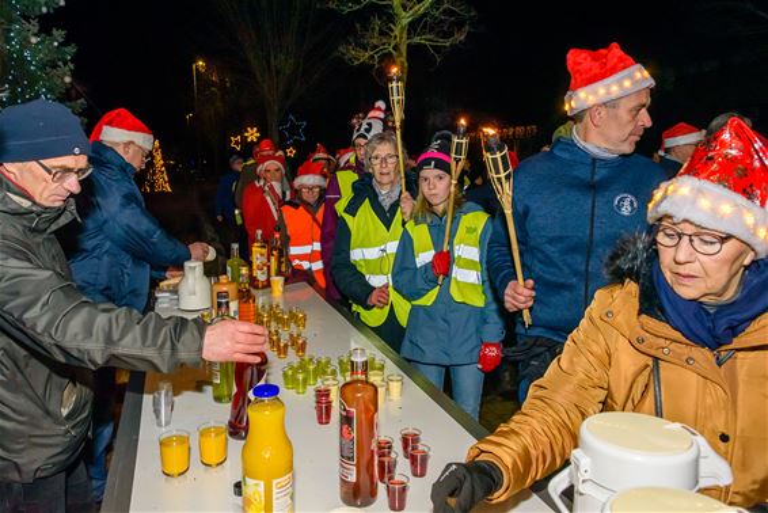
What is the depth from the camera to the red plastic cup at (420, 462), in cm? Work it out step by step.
Opposite edges: (421, 443), (417, 478)
Physical span across the view: about 10.9 cm
Span in the image = sqrt((421 - 417)^2 + (478 - 443)^2) = 35 px
Focal length: about 620 px
Distance from the camera = focal length * physical span / span in the image = 620 * 10.9 / 35 = 193.1 cm
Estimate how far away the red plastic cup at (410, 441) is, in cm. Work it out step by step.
Opposite edges: (406, 427), (406, 458)
Physical span across the view: about 10.2 cm
Span in the image = 458 - 427 = 31 px
Distance from the camera = focal length * physical span / span in the image = 620 * 10.2 / 31 = 204.0 cm
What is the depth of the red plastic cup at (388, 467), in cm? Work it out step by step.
Opposite edges: (385, 451), (385, 484)
Physical span across the view: about 10.1 cm
Span in the image = 484 - 451 = 33 px
Distance from the camera = focal length * physical span / span in the image = 620 * 10.1 / 33 = 189.8 cm
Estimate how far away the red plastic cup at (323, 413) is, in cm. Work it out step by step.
Opposite edges: (323, 401), (323, 425)
Physical span across the view: about 9.0 cm
Span in the image = 425 - 401 = 24 px
Distance from the camera = focal length * physical span / span in the image = 620 * 9.0 / 24 = 232.5 cm
